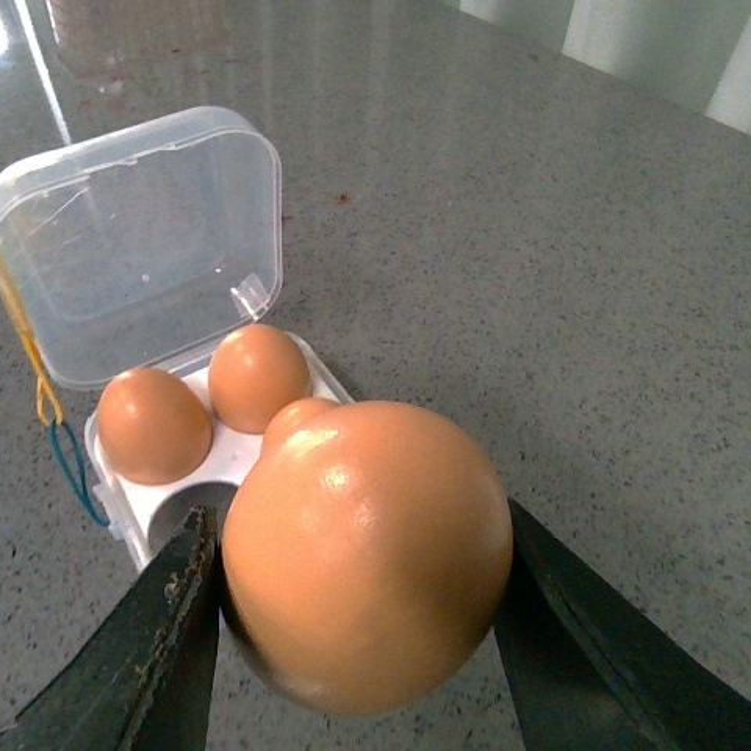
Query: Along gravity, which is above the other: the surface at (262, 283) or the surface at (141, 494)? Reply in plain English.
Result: It's the surface at (262, 283).
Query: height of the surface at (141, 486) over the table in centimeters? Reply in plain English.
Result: Its height is 3.2 cm.
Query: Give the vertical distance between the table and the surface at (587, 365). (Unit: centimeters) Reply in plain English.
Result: It's 0.0 cm up.
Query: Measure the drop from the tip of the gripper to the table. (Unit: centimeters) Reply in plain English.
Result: The drop is 13.6 cm.
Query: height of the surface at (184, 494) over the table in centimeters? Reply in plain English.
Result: Its height is 2.9 cm.
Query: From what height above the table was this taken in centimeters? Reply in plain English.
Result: The camera is at 22.5 cm.
